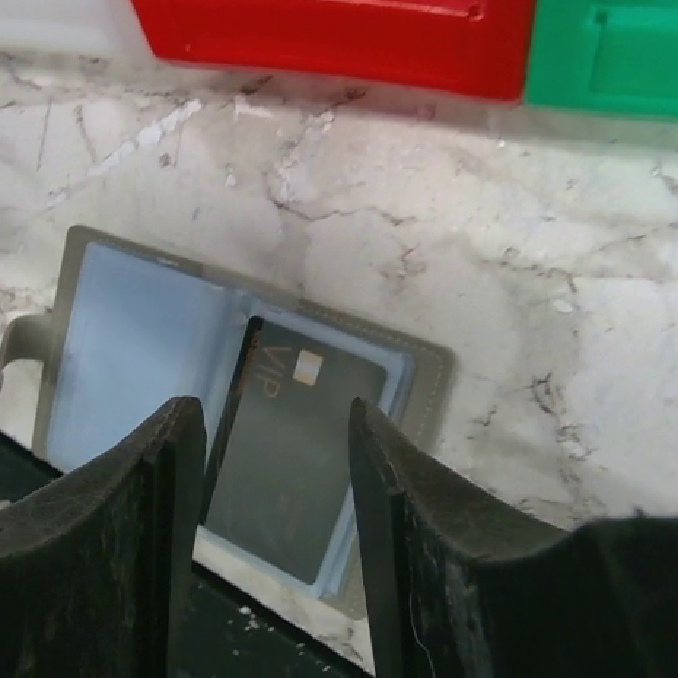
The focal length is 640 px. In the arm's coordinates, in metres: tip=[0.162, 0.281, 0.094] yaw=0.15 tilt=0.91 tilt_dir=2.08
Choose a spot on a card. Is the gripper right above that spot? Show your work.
Card: at (287, 436)
Going straight down, the gripper lands at: (367, 380)
Gap right in the picture ~ -0.030 m
Gap up in the picture ~ -0.022 m
Picture right, in the arm's axes = (cos(yaw), sin(yaw)) = (cos(0.15), sin(0.15)) = (0.989, 0.149)
Picture up, in the arm's axes = (-sin(yaw), cos(yaw)) = (-0.149, 0.989)
Move = gap right * picture right + gap up * picture up = -0.030 * (0.989, 0.149) + (-0.022) * (-0.149, 0.989) = (-0.026, -0.026) m
New position = tip + move = (0.162, 0.281) + (-0.026, -0.026) = (0.136, 0.255) m
Length of the move = sqrt((-0.026)**2 + (-0.026)**2) = 0.037 m
Lined up (within 0.02 m)? 0.037 >= 0.02, so no
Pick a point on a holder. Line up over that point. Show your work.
Holder: at (129, 334)
Going straight down, the gripper lands at: (367, 380)
Gap right in the picture ~ -0.089 m
Gap up in the picture ~ 0.014 m
Picture right, in the arm's axes = (cos(yaw), sin(yaw)) = (cos(0.15), sin(0.15)) = (0.989, 0.149)
Picture up, in the arm's axes = (-sin(yaw), cos(yaw)) = (-0.149, 0.989)
Move = gap right * picture right + gap up * picture up = -0.089 * (0.989, 0.149) + 0.014 * (-0.149, 0.989) = (-0.090, 0.001) m
New position = tip + move = (0.162, 0.281) + (-0.090, 0.001) = (0.072, 0.282) m
Length of the move = sqrt((-0.090)**2 + 0.001**2) = 0.090 m
Lined up before moving (within 0.02 m)? 0.090 >= 0.02, so no
